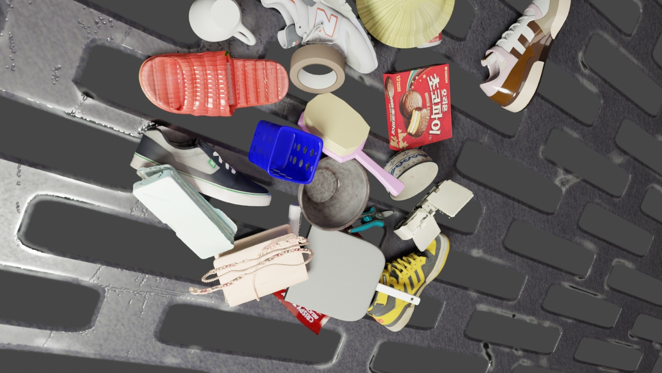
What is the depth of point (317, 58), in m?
0.80
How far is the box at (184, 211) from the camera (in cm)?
75.3
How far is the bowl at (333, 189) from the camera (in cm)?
89.9
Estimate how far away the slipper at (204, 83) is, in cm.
77.1
